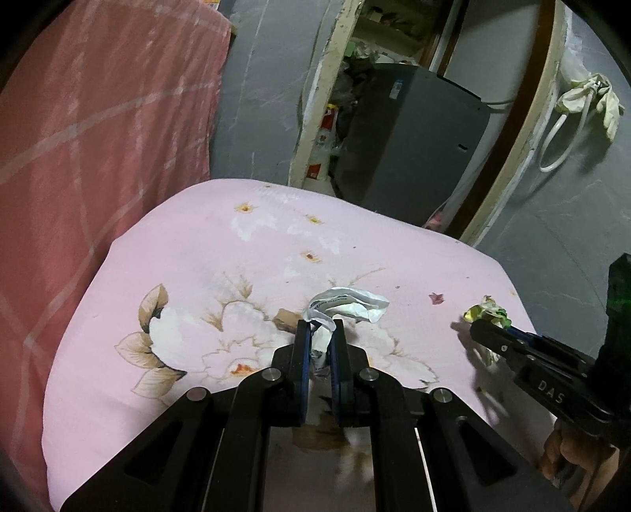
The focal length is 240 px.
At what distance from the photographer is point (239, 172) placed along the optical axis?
0.571 meters

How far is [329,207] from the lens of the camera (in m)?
0.258

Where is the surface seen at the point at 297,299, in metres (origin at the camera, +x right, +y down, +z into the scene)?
(-0.013, 0.023, 0.163)

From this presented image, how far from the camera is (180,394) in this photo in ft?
0.306

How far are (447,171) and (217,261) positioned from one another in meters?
1.176

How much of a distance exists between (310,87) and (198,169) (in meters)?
0.309

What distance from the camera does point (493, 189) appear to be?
687 millimetres

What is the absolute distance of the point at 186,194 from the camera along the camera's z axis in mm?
217

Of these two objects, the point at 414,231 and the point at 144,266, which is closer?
the point at 144,266

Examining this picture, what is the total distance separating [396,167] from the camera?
3.151 feet

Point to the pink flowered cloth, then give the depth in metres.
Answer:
[197,244], 0.166 metres

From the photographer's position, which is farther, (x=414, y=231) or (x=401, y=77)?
(x=401, y=77)

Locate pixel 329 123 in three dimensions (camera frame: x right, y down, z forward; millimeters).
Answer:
(76, -859, 1284)

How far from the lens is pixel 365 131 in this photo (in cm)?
105.4

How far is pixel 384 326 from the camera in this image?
169 millimetres

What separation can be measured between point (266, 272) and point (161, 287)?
2.94 inches

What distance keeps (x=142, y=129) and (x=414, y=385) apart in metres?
0.327

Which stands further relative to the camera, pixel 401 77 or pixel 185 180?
pixel 401 77

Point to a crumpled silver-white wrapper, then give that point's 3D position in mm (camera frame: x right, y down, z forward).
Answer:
(347,305), at (15, 19, 114)
